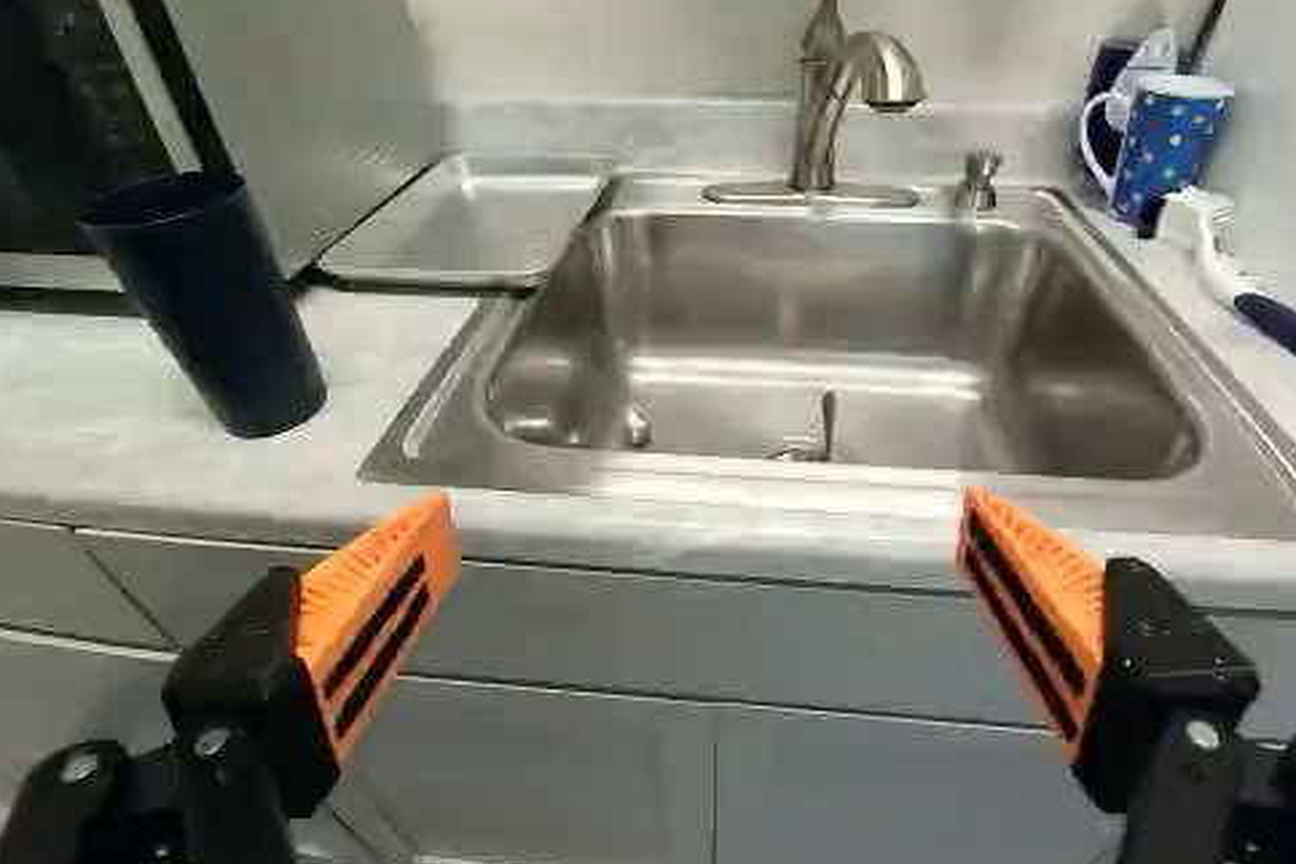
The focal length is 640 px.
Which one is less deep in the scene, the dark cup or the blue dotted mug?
dark cup
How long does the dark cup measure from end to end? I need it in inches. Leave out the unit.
7.2
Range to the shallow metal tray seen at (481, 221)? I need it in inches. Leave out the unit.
29.4
